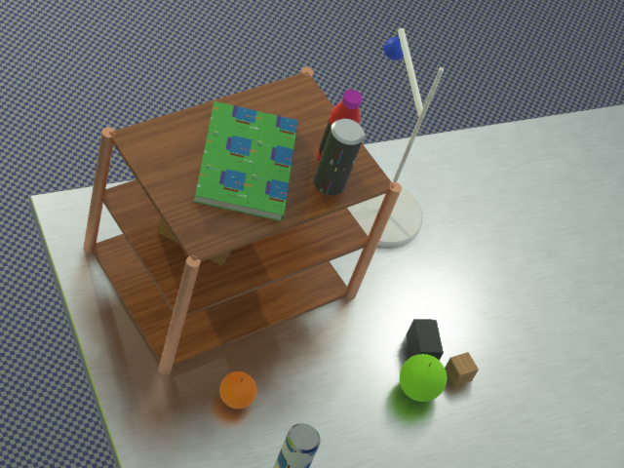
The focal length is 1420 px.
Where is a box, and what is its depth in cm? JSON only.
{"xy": [424, 338], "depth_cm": 247.3}
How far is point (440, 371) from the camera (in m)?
2.414
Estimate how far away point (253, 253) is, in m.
2.367
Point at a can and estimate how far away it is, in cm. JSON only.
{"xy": [338, 156], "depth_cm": 220.4}
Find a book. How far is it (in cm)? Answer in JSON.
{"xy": [247, 161], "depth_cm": 226.6}
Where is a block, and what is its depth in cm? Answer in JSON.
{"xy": [461, 369], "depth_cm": 246.8}
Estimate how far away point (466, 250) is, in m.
2.688
